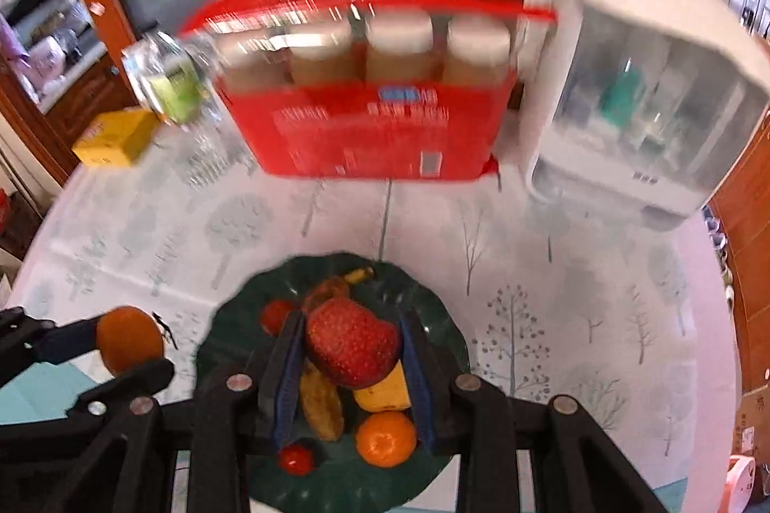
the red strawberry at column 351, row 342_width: 3.5 cm
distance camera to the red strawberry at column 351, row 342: 10.6 cm
